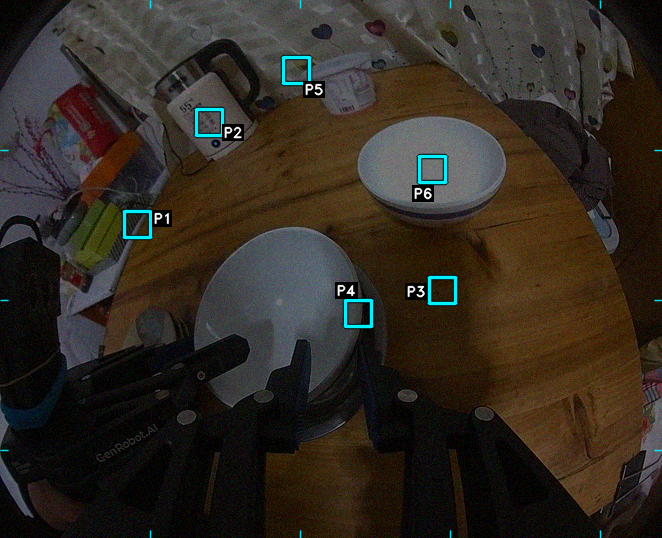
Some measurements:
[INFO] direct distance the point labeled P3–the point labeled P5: 60.0 centimeters.
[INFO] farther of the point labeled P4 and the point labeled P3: The point labeled P3.
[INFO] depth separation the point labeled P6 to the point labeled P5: 25.6 centimeters.
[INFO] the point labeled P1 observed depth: 55.6 centimeters.
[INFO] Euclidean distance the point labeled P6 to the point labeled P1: 73.3 centimeters.
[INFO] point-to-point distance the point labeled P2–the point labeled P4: 50.3 centimeters.
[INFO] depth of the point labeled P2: 39.4 centimeters.
